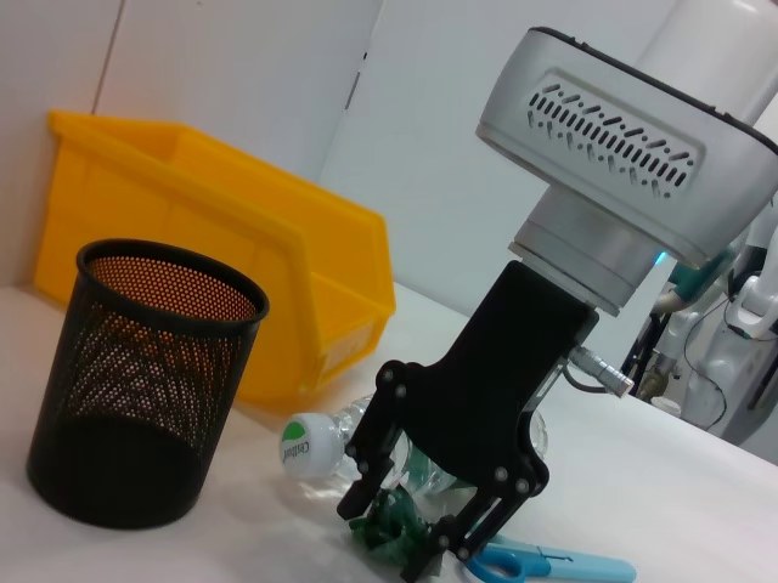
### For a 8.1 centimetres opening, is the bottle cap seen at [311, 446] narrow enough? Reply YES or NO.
YES

